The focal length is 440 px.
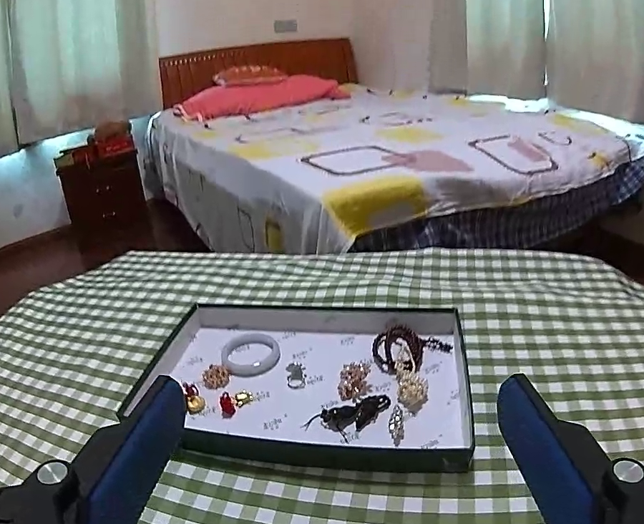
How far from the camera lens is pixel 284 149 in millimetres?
1207

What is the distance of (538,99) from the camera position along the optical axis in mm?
1761

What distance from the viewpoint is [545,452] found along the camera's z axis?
0.084m

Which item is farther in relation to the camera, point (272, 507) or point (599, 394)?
point (599, 394)

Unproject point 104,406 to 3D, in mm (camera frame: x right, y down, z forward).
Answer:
(-249, 163, 441)

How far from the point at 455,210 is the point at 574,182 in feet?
1.691

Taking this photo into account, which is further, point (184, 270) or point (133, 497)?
point (184, 270)

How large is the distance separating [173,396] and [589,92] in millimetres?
1919

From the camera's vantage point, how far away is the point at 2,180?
6.928 feet

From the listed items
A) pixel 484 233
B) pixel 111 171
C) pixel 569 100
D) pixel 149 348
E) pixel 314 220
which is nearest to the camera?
pixel 149 348

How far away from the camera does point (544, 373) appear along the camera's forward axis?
1.405 feet

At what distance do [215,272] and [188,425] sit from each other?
1.105ft

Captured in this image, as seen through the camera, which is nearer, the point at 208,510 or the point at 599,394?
the point at 208,510

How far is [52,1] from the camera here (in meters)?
1.845

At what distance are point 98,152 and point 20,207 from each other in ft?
2.288

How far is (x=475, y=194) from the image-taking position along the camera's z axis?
949 mm

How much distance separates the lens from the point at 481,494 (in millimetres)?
310

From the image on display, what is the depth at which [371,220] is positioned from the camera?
0.837m

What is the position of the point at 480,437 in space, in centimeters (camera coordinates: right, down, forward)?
(14.5, 16.2, 36.6)

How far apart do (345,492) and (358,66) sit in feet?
10.141

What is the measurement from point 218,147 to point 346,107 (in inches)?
35.10

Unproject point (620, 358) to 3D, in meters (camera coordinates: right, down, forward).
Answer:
(0.349, 0.113, 0.424)

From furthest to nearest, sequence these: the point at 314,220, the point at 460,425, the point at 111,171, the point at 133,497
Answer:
the point at 111,171 > the point at 314,220 > the point at 460,425 > the point at 133,497
